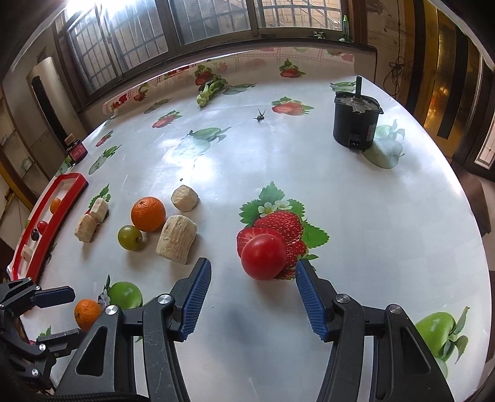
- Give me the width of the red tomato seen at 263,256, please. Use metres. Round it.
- The red tomato seen at 263,256: about 0.03 m.
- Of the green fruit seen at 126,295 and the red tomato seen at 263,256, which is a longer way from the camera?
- That's the green fruit.
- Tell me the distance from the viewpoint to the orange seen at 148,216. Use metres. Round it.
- 0.16 m or so.
